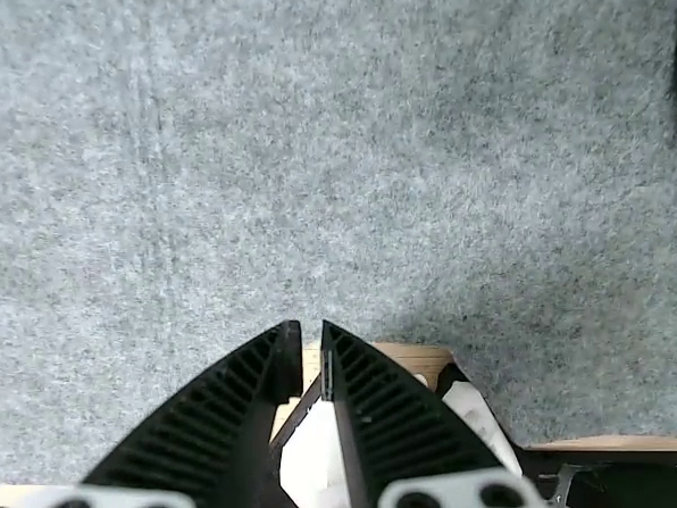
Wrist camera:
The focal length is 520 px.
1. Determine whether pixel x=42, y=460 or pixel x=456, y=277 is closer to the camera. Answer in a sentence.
Pixel x=456, y=277 sits closer.
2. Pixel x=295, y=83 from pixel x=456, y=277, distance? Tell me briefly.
Straight line: 4.0 inches.
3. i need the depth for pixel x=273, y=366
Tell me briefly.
Roughly 4.6 inches from the viewpoint.
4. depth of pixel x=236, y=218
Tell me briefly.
8.1 inches, roughly.
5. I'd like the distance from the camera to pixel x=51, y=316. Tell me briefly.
Roughly 8.8 inches.
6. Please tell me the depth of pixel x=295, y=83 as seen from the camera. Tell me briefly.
About 7.3 inches.
